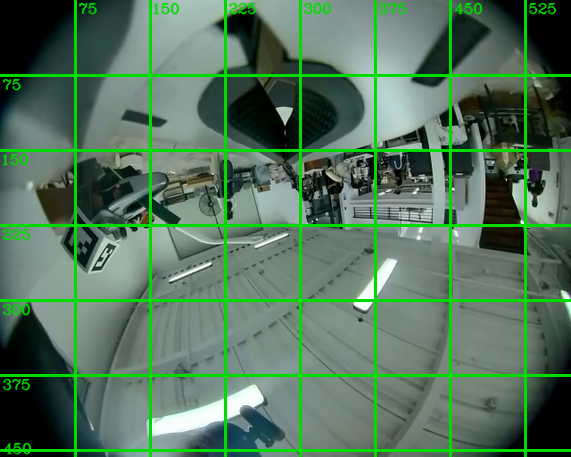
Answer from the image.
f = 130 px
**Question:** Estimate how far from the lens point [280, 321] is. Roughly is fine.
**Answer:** 1.6 metres

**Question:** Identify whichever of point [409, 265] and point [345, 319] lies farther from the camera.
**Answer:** point [409, 265]

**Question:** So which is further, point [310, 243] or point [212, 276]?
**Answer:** point [310, 243]

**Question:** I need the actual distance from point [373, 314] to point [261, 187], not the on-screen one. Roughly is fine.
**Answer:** 4.8 metres

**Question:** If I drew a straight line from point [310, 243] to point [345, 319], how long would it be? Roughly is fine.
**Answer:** 2.8 metres

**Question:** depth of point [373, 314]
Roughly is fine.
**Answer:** 1.3 metres

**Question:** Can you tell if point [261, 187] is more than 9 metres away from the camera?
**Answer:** no

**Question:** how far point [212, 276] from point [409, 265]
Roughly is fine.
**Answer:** 4.2 metres

